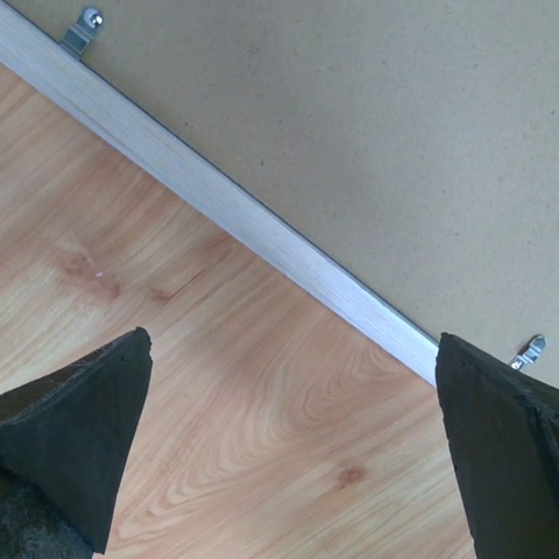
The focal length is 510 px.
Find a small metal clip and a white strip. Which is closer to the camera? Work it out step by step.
Small metal clip: pixel (82, 32), depth ≈ 17.8 cm
White strip: pixel (305, 261), depth ≈ 22.2 cm
Comparison: 17.8 < 22.2
Closer to the camera: small metal clip
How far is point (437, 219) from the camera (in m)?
0.221
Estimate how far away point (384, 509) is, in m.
0.281
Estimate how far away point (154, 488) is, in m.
0.255
